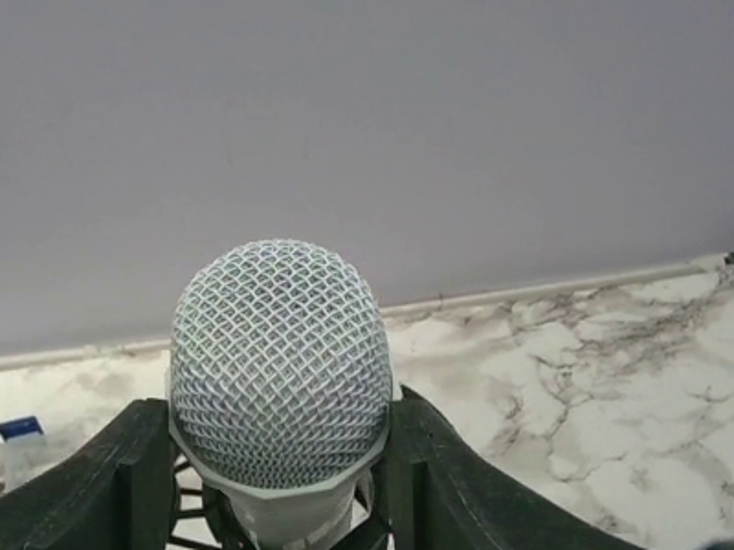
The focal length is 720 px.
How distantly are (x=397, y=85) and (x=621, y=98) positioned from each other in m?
0.147

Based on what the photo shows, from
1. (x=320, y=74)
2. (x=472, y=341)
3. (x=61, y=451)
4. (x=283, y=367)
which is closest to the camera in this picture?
(x=283, y=367)

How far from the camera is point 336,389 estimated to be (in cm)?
12.9

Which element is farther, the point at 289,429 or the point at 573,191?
the point at 573,191

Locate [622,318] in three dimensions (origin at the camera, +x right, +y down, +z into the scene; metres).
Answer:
(0.202, 0.035, 0.586)

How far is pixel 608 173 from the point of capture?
51.9 centimetres

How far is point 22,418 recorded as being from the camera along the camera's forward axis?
1.534 ft

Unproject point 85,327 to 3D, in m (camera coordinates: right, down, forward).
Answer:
(-0.218, 0.040, 0.540)

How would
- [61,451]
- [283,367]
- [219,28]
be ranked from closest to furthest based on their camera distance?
[283,367] → [219,28] → [61,451]

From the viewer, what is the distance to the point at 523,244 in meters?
0.569

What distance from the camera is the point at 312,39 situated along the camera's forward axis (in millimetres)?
382

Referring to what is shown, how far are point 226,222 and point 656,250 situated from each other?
355 millimetres

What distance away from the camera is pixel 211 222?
47.7 centimetres

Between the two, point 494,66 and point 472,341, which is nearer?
point 494,66

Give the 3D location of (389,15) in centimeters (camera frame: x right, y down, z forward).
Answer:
(1.1, -13.3, 38.0)

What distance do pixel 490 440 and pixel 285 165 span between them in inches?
9.53

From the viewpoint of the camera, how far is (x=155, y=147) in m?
0.417

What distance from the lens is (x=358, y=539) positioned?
18.0 cm

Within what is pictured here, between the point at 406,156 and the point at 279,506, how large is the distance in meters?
0.352

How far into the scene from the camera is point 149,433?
0.384 feet

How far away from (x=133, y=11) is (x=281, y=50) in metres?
0.077

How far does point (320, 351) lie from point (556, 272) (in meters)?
0.503

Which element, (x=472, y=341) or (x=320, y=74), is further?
(x=472, y=341)
